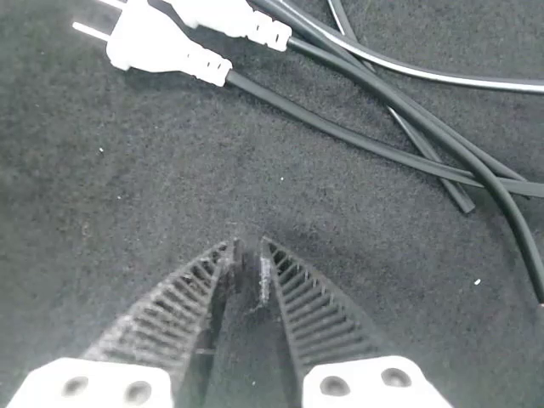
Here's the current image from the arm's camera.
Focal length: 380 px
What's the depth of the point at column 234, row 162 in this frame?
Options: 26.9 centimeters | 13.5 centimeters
13.5 centimeters
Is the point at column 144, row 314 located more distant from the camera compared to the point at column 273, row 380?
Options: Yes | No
No
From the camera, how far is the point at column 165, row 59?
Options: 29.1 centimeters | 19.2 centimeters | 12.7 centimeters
12.7 centimeters
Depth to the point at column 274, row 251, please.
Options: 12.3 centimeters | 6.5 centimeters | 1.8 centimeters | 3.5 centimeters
12.3 centimeters
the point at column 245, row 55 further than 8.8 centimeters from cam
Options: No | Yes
Yes
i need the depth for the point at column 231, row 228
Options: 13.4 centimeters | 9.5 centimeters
13.4 centimeters
